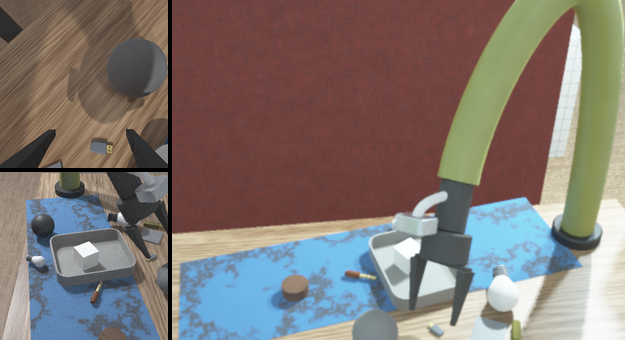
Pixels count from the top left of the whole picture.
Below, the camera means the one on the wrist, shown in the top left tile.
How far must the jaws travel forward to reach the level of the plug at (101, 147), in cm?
2.1 cm.

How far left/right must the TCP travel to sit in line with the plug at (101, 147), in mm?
Right by 10 mm.

